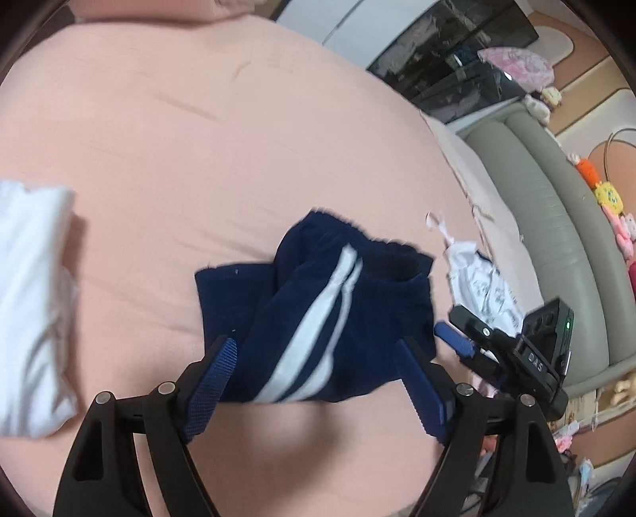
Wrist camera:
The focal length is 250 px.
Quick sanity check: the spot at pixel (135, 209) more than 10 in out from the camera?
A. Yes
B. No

B

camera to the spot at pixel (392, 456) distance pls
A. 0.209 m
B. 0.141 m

A

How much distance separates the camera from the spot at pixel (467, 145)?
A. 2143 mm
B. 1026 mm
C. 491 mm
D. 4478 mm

B

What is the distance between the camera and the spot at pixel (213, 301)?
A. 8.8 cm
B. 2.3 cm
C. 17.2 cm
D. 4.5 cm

C

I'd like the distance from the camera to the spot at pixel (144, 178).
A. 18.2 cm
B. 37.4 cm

A

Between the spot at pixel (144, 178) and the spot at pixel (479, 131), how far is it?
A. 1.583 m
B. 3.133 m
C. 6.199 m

A

